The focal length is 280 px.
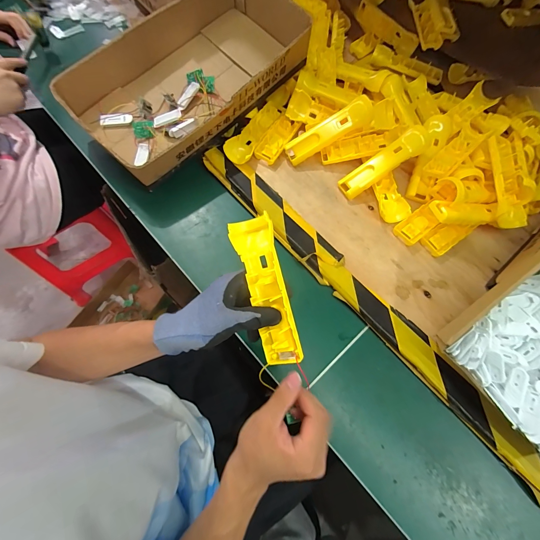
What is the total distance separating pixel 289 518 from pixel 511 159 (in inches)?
35.68

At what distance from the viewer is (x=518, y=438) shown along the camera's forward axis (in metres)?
0.37

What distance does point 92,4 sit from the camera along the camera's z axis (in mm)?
676

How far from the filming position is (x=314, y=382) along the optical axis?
0.40 meters

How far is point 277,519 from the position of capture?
19.71 inches

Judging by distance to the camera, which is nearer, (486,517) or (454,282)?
(486,517)

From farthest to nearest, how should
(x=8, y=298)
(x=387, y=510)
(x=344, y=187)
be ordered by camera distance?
(x=8, y=298), (x=344, y=187), (x=387, y=510)

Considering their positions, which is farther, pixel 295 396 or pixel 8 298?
pixel 8 298

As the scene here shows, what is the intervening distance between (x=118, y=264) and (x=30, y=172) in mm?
519

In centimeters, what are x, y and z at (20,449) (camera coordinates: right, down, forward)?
(-20.2, 14.6, 22.7)

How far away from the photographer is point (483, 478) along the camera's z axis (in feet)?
1.20

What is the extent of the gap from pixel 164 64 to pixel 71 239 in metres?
1.02

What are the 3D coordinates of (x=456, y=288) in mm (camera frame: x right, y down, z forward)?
(302, 30, 452)

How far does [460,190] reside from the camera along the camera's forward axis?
1.448 ft

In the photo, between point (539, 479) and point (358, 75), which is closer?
point (539, 479)

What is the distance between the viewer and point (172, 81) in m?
0.55

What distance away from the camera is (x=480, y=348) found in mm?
355

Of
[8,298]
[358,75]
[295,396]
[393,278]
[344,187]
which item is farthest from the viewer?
[8,298]

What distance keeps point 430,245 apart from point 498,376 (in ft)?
0.70

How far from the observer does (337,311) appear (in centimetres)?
43.8

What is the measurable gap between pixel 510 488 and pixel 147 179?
678mm

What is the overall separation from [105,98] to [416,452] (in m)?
0.77

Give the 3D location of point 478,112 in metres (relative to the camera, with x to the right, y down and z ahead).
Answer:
(0.402, -0.303, 0.539)
